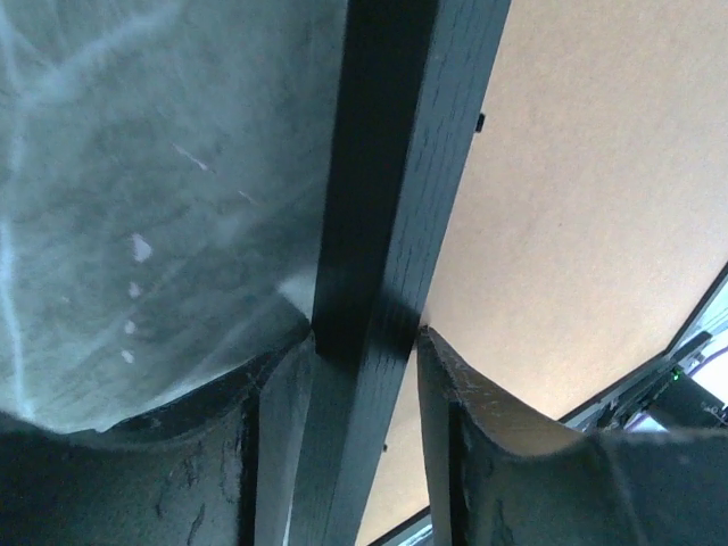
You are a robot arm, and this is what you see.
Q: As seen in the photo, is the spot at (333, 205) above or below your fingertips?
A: Above
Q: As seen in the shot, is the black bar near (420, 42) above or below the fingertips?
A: Above
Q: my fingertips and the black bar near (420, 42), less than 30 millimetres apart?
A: No
